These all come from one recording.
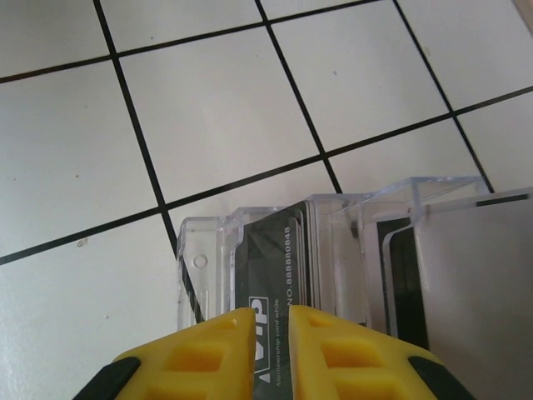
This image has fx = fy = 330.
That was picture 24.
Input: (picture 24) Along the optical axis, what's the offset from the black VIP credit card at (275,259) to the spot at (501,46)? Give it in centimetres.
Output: 12.3 centimeters
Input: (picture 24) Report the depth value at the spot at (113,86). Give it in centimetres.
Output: 19.3 centimeters
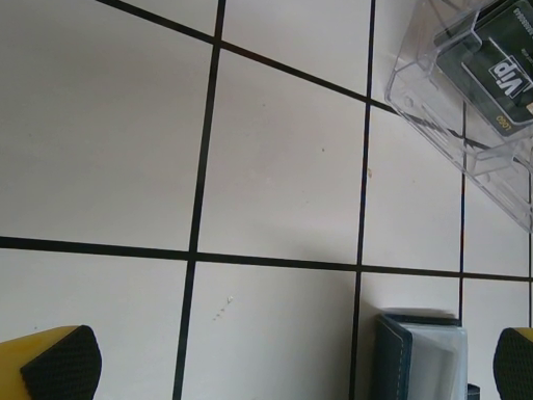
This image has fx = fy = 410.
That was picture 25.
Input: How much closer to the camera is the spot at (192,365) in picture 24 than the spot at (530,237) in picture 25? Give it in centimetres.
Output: 26.8 centimeters
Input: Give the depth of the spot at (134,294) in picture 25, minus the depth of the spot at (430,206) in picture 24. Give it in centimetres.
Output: 6.3 centimeters
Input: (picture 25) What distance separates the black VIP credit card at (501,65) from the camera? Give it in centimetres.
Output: 23.5 centimeters
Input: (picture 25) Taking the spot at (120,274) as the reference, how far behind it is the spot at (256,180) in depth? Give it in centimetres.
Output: 3.5 centimeters
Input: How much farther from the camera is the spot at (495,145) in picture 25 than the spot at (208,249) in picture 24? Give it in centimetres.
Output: 11.2 centimeters
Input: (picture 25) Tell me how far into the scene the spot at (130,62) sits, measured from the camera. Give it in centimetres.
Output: 17.2 centimeters
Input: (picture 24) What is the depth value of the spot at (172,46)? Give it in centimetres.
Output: 20.5 centimeters
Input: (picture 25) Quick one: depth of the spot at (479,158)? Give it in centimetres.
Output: 30.0 centimeters
